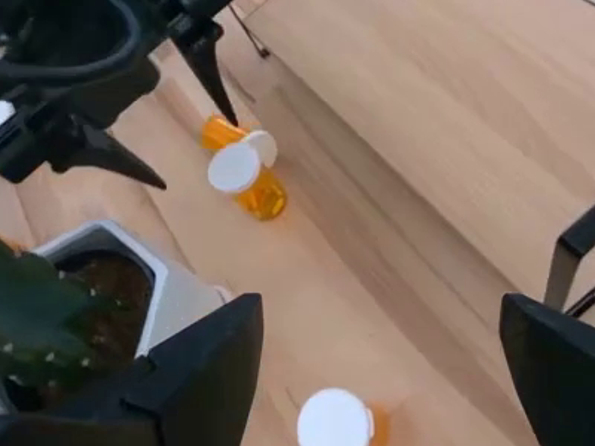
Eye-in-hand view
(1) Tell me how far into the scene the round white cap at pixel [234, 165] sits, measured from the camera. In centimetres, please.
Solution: 38.8 centimetres
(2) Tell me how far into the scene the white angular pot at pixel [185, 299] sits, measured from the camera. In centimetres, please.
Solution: 30.2 centimetres
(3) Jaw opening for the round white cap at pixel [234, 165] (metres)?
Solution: 0.044 metres
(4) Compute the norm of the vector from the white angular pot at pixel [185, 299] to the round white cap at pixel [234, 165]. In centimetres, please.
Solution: 12.9 centimetres
